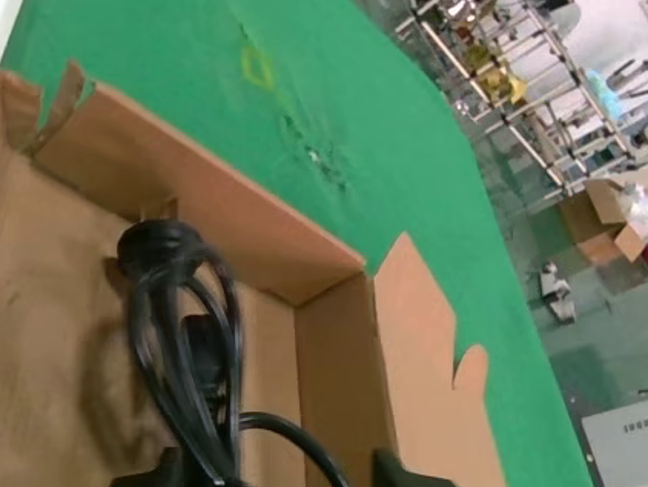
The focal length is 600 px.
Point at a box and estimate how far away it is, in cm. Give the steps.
Position in the image: (593, 215)
Endpoints: (583, 191), (616, 257)
Apparent span = √((616 - 583)² + (257 - 191)²) = 74 px
Physical span ≈ 59.5 cm
Distance from the camera = focal length × physical span / apparent span = 600 × 59.5 / 74 = 482.4 cm
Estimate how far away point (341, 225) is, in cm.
44.5
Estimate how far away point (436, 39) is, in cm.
429.9
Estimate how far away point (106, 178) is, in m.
0.27
